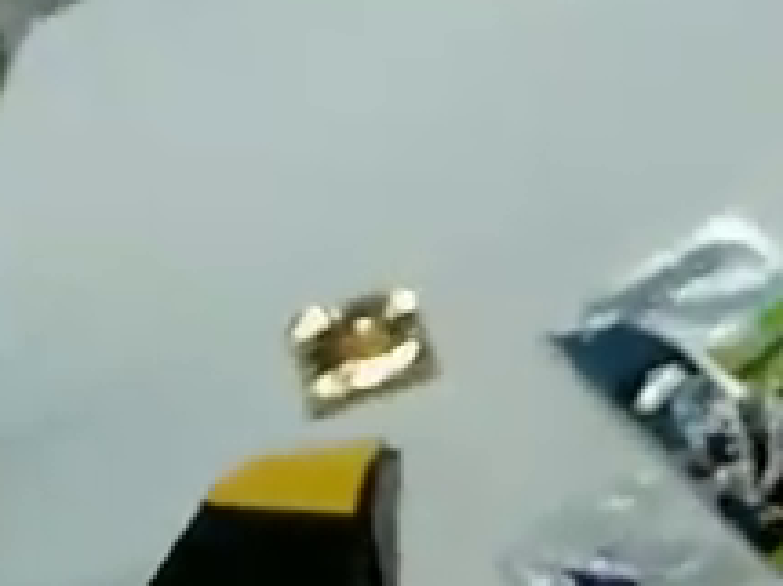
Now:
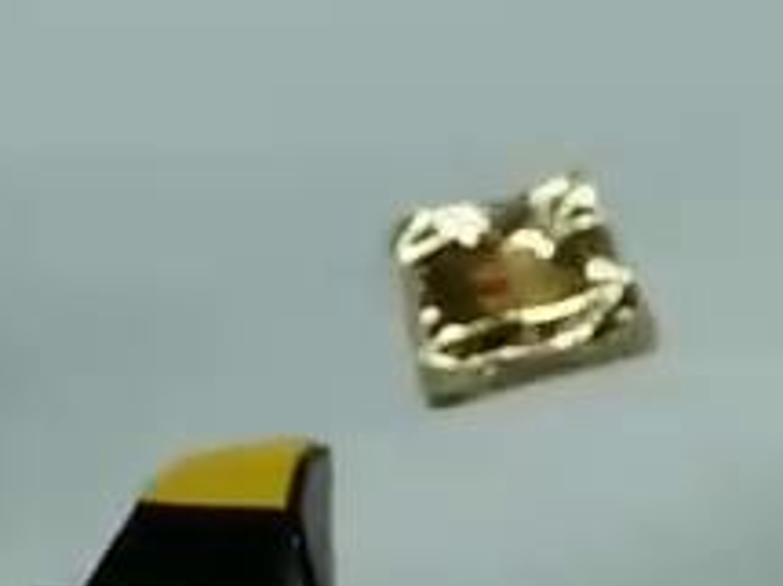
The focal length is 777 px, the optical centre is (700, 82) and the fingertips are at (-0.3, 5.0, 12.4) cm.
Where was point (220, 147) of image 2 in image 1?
[187, 285]
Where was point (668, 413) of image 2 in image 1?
[444, 412]
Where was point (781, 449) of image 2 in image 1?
[504, 425]
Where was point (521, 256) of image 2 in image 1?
[364, 330]
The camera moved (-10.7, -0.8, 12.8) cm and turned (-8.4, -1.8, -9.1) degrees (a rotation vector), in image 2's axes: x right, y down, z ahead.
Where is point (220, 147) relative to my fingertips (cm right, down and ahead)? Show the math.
In image 1: (187, 285)
Lens distortion: too large to triangulate
Estimated depth ≈ 24.0 cm
Right of the camera ≈ -17.3 cm
Down from the camera ≈ 2.3 cm
Offset = (right, down, depth) - fingertips = (-17.3, 2.3, 24.0) - (-0.3, 5.0, 12.4) = (-17.0, -2.7, 11.6) cm
Would closing now pinch that exact spot? no
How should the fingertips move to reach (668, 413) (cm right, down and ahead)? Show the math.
In image 1: (444, 412)
Lens distortion: too large to triangulate
Estimated depth ≈ 17.9 cm
Right of the camera ≈ -0.8 cm
Down from the camera ≈ 8.2 cm
Offset = (right, down, depth) - fingertips = (-0.8, 8.2, 17.9) - (-0.3, 5.0, 12.4) = (-0.5, 3.2, 5.5) cm
Would closing now pinch that exact spot? no
